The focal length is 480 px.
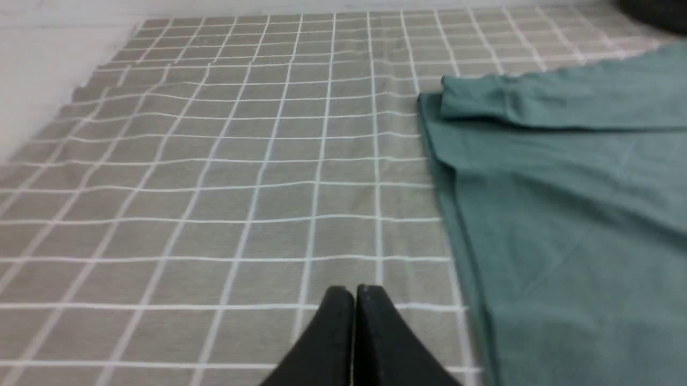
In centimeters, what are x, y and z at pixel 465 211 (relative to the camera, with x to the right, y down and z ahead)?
(8.8, 0.9, 35.6)

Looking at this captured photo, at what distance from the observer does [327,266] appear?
0.316m

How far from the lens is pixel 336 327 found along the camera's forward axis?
0.092 m

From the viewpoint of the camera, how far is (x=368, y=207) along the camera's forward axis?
36.2 cm

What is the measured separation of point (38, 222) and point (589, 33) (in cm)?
63.2

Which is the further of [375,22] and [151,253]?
[375,22]

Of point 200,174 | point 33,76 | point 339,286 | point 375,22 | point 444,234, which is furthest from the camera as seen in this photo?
point 375,22

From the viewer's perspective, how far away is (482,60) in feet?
1.852

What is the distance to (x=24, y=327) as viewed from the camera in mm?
279

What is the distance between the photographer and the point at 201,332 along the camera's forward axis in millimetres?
277

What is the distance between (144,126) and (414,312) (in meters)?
0.327

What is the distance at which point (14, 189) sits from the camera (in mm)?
391

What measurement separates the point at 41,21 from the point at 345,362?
2.857ft

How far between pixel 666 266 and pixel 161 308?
317 millimetres

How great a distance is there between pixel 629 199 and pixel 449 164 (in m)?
0.133

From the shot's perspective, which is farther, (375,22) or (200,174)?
(375,22)

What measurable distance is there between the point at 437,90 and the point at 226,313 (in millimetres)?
333

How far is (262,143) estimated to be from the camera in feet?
1.441

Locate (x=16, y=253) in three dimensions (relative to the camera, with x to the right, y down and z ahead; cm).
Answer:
(-22.2, 3.7, 32.8)

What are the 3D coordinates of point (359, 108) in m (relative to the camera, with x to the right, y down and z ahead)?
(0.014, -0.092, 0.487)

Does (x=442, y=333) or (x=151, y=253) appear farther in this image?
(x=151, y=253)

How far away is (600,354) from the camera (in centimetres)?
26.6

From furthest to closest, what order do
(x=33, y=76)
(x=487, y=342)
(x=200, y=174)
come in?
(x=33, y=76) > (x=200, y=174) > (x=487, y=342)
